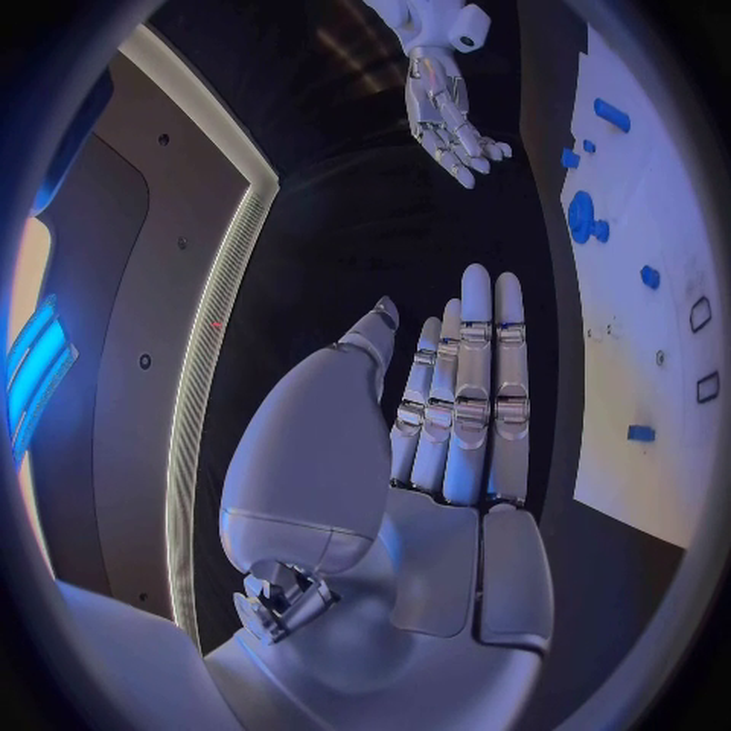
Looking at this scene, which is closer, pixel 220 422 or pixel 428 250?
pixel 428 250

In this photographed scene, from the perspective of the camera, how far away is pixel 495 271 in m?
0.543

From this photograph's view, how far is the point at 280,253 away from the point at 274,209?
451 millimetres

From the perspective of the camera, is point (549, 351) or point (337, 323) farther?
point (337, 323)

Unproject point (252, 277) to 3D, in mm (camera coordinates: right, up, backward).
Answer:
(-752, 459, -1163)

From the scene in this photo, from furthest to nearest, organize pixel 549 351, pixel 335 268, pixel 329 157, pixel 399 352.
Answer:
pixel 329 157
pixel 335 268
pixel 399 352
pixel 549 351

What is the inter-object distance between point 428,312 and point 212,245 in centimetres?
143.5

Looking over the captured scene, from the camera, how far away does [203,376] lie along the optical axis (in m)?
1.126

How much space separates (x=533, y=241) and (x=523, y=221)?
7.2cm

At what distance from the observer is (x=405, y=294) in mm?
673

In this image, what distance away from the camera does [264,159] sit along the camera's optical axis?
3.834 ft

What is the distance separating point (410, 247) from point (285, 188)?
1.169m

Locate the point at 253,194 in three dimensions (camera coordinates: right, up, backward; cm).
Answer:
(-85.3, 102.4, -118.6)

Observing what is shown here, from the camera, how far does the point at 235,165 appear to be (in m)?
1.035

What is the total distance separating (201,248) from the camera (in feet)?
3.377

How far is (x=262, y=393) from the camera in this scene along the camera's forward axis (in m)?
0.915

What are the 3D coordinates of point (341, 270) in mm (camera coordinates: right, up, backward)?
(-110, 320, -817)

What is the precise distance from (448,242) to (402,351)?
0.343 m

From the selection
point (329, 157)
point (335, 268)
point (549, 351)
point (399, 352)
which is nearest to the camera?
point (549, 351)

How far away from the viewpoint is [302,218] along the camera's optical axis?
3.382ft

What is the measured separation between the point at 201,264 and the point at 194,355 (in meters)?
0.494

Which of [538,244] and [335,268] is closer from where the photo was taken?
[538,244]

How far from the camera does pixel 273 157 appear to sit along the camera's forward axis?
1.178 meters
